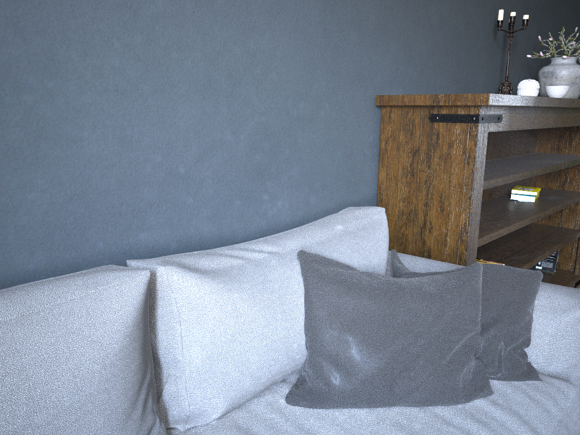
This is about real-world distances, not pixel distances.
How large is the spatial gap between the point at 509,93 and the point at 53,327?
2.46 m

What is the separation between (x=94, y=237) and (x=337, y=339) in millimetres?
643

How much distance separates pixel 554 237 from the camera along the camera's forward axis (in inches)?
119

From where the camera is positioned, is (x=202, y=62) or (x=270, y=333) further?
(x=202, y=62)

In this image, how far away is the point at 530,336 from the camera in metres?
1.39

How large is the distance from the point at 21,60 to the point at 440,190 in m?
1.42

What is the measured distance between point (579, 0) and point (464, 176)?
2754mm

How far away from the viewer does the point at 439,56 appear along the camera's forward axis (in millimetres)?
2321

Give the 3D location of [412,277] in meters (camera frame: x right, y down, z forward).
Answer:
(0.35, 0.15, 1.42)

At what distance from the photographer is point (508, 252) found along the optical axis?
2694mm

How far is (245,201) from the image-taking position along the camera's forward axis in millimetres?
1586

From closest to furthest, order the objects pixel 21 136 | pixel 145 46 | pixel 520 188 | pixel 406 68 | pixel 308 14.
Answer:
pixel 21 136 < pixel 145 46 < pixel 308 14 < pixel 406 68 < pixel 520 188

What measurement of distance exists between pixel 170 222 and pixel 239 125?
1.20 ft

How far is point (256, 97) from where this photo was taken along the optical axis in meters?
1.55

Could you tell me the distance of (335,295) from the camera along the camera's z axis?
120 centimetres

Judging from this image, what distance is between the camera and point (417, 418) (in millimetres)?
1159

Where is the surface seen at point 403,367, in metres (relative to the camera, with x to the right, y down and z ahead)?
(0.26, 0.33, 1.16)

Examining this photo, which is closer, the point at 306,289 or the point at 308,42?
the point at 306,289

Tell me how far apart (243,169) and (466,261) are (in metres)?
0.91

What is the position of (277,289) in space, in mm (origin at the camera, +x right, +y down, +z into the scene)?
(-31, 153, 1206)

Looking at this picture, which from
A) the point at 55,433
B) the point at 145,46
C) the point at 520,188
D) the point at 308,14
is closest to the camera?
the point at 55,433

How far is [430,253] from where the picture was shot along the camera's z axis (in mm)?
1964

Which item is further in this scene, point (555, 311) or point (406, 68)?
point (406, 68)
